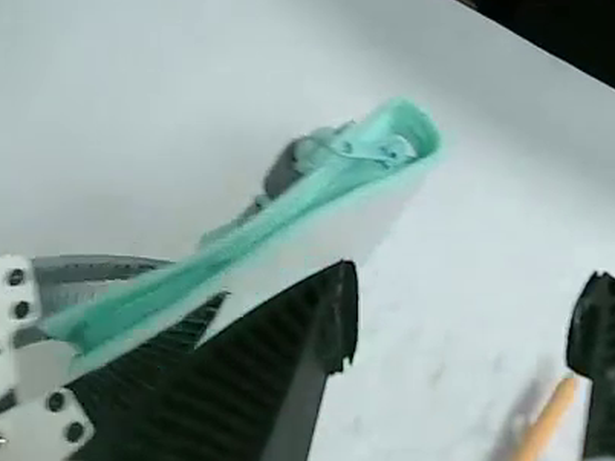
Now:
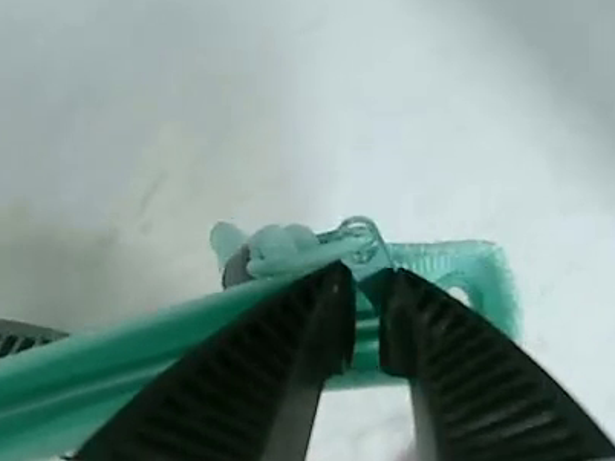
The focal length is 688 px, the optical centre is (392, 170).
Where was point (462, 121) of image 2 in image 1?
[503, 208]
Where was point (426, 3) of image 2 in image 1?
[454, 132]
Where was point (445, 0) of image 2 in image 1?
[468, 127]
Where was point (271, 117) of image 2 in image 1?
[357, 230]
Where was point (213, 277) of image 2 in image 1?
hidden
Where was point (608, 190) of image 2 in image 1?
out of view
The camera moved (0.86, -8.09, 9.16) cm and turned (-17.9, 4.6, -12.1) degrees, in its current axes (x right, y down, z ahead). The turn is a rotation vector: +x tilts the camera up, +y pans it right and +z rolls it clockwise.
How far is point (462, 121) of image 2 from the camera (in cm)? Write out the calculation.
In image 1: (503, 208)
Lens distortion: small
Without the rotation = (503, 208) rotated by (17.9, -4.6, 12.1) degrees = (462, 9)
Parallax in y = 9 − 121 = -112 px
Pixels from centre = 9 − 170 = -161 px
Depth = (focal length × move down − pixels from centre × move ahead) ÷ parallax = (688 × (-8.09) − (-161) × 9.16) ÷ (-112) = (-5565.92 − (-1474.76)) ÷ (-112) = -4091.16 ÷ (-112) = 36.5 cm
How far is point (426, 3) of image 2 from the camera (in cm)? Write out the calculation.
In image 1: (454, 132)
Lens distortion: small
Without the rotation = (454, 132) rotated by (17.9, -4.6, 12.1) degrees = (432, -83)
Parallax in y = -83 − 3 = -86 px
Pixels from centre = -83 − 170 = -253 px
Depth = (focal length × move down − pixels from centre × move ahead) ÷ parallax = (688 × (-8.09) − (-253) × 9.16) ÷ (-86) = (-5565.92 − (-2317.48)) ÷ (-86) = -3248.44 ÷ (-86) = 37.8 cm
